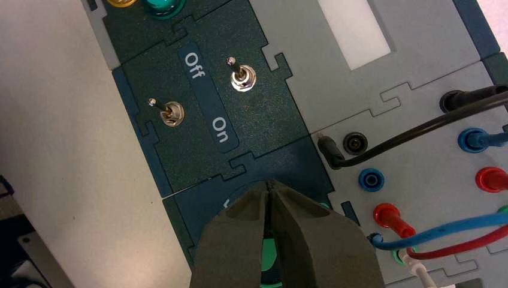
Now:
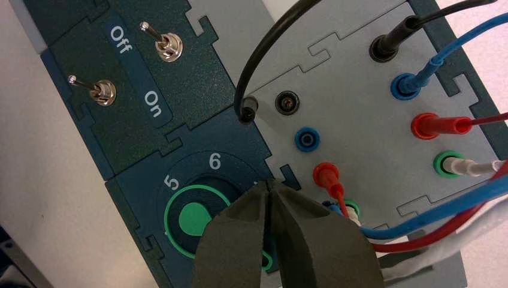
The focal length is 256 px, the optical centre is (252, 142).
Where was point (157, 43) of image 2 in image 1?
[234, 74]
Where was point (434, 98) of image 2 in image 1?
[502, 155]
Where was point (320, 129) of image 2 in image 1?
[385, 171]
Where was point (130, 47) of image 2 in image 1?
[203, 73]
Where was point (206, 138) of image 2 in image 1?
[270, 168]
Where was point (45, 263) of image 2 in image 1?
[70, 265]
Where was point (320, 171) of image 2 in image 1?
[381, 212]
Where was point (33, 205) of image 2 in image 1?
[66, 206]
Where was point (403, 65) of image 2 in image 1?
[474, 121]
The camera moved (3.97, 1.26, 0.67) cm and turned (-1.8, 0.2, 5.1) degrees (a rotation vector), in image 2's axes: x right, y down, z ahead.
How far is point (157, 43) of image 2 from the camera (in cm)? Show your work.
In image 1: (234, 74)
Lens distortion: small
Without the rotation = (234, 74) rotated by (1.8, -0.2, -5.1) degrees = (227, 67)
Shift in x = 227 − 157 = 70 px
Pixels from centre = 227 − 252 = -25 px
Depth = (focal length × move right − pixels from centre × move ahead) ÷ shift = (256 × 3.97 − (-25) × 0.67) ÷ 70 = (1016.32 − (-16.75)) ÷ 70 = 1033.07 ÷ 70 = 14.8 cm
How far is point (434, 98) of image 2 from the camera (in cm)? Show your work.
In image 1: (502, 155)
Lens distortion: small
Without the rotation = (502, 155) rotated by (1.8, -0.2, -5.1) degrees = (500, 125)
Shift in x = 500 − 434 = 66 px
Pixels from centre = 500 − 252 = 248 px
Depth = (focal length × move right − pixels from centre × move ahead) ÷ shift = (256 × 3.97 − 248 × 0.67) ÷ 66 = (1016.32 − 166.16) ÷ 66 = 850.16 ÷ 66 = 12.9 cm
